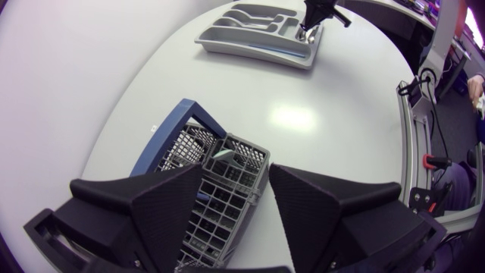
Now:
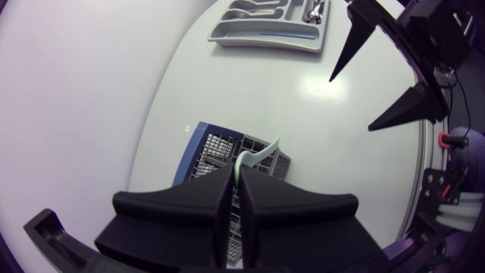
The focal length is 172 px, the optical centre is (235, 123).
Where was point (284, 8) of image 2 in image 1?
[279, 24]
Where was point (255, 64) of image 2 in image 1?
[239, 73]
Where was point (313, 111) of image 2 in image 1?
[297, 126]
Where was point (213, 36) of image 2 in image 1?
[201, 38]
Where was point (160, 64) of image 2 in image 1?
[138, 59]
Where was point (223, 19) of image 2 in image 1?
[214, 24]
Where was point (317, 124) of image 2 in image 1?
[301, 140]
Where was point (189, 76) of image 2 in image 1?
[166, 75]
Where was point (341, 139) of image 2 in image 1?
[326, 157]
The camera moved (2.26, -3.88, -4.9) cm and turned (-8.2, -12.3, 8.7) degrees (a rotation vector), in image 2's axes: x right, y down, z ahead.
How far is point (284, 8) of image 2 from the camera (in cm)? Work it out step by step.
Match in image 1: (279, 24)
Lens distortion: too large to triangulate
Depth by eye ≈ 41.7 cm
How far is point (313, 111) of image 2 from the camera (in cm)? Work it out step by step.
Match in image 1: (297, 126)
Lens distortion: too large to triangulate
Depth by eye ≈ 34.9 cm
